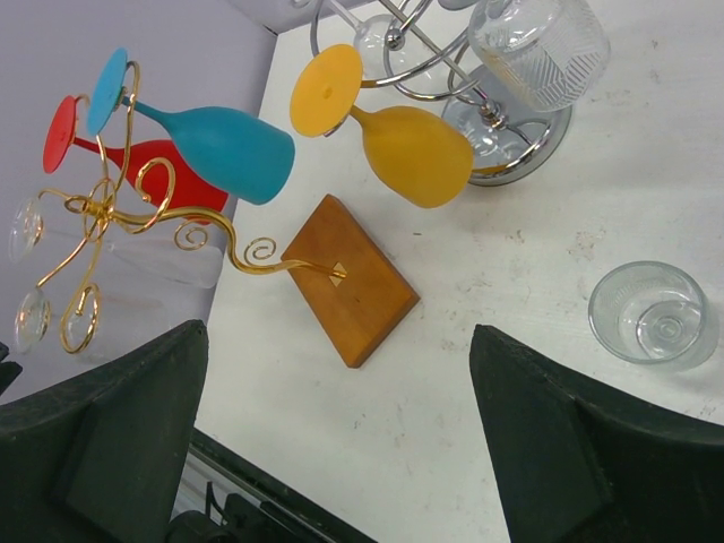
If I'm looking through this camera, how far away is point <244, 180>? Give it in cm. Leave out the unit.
45.4
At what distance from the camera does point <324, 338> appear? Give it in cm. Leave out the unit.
65.2
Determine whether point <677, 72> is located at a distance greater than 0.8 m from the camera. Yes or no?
No.
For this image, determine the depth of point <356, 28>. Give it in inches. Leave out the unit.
19.2
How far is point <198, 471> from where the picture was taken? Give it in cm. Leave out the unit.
75.6
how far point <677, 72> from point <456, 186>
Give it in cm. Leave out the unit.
21.9
